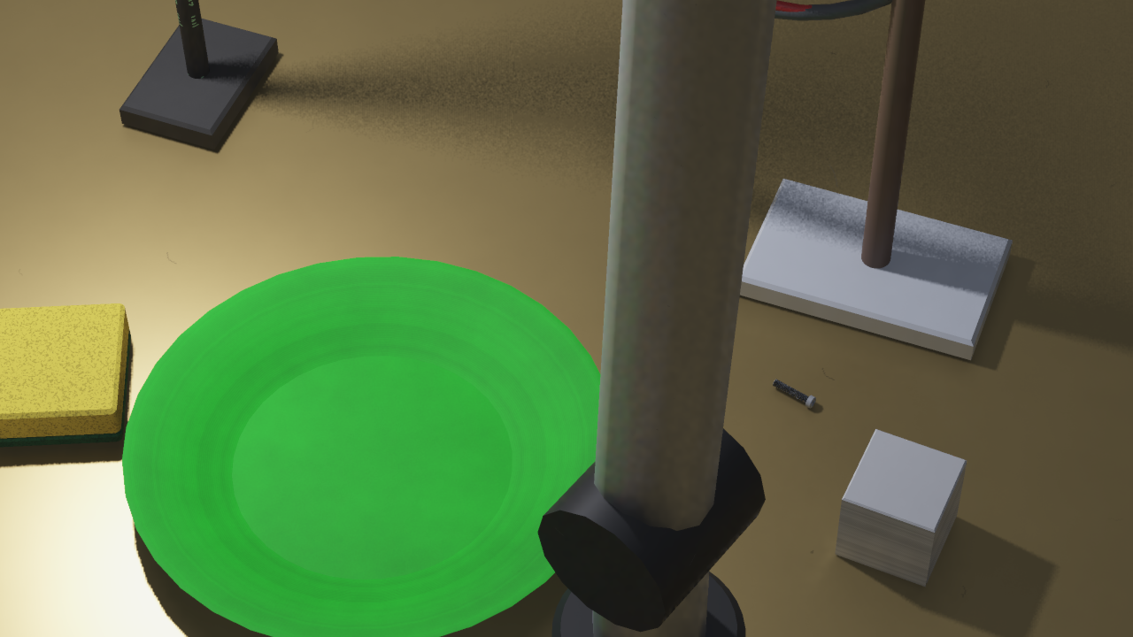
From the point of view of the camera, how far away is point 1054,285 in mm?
1323

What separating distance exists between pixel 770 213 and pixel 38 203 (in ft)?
1.297

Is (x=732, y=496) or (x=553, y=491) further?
(x=553, y=491)

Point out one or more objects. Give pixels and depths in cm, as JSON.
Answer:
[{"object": "bolt", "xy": [795, 393], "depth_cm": 127.2}]

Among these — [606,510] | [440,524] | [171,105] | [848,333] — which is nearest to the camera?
[606,510]

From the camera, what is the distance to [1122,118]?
1.403 m

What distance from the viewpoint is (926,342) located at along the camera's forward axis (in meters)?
1.291

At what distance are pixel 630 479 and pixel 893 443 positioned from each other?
22.0 centimetres

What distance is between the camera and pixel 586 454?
1.231 meters

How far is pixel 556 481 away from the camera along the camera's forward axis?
1228mm

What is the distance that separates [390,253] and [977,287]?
1.013ft

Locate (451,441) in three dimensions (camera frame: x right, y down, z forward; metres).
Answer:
(-0.057, 0.061, 1.255)

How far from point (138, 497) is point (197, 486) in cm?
3.2

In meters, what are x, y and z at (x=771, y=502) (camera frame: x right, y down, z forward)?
(0.100, 0.090, 1.234)

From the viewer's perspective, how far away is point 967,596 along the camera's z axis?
1197 millimetres

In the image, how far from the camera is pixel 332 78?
4.687ft

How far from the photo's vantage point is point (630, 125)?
0.869 m

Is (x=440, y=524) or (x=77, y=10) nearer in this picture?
(x=440, y=524)
